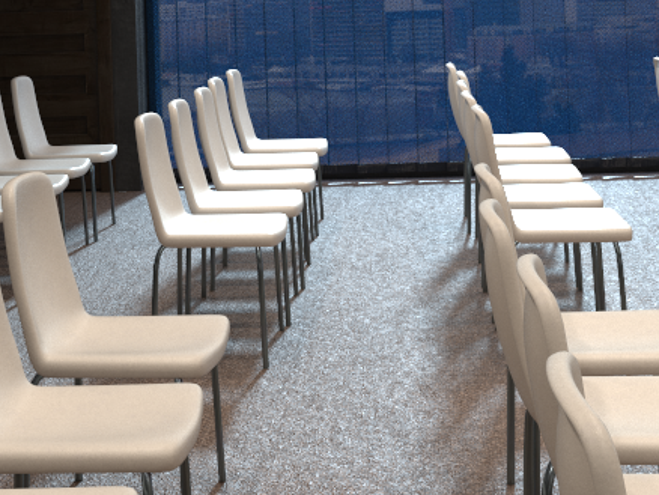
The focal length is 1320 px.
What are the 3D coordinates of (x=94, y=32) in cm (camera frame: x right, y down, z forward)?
(-161, -143, 891)

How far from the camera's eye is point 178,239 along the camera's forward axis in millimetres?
4965

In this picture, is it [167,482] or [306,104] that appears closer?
[167,482]

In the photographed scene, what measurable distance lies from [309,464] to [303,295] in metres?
2.03

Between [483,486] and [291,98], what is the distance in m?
5.58

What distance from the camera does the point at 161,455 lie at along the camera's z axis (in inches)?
110

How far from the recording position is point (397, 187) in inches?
351

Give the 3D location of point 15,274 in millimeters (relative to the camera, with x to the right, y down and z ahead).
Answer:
(-789, 66, 3403)

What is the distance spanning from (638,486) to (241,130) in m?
5.00

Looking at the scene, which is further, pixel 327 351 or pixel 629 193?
pixel 629 193

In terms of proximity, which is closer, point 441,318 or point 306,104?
point 441,318

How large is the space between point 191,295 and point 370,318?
0.92 meters

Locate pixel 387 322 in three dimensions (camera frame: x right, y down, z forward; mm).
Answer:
(232, 291, 5558)

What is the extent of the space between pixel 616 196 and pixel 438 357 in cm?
359

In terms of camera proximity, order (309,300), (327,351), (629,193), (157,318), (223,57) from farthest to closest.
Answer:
(223,57) > (629,193) > (309,300) > (327,351) > (157,318)

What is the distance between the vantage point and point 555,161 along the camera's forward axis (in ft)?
21.7

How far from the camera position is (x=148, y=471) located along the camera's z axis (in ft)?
9.16

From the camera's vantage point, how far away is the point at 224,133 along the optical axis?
7013mm

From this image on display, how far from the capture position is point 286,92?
9130 mm

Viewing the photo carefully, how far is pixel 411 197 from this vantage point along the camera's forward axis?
8.48m

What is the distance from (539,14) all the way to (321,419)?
16.9ft

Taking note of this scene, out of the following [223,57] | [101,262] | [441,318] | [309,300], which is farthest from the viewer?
[223,57]

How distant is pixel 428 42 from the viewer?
900 centimetres
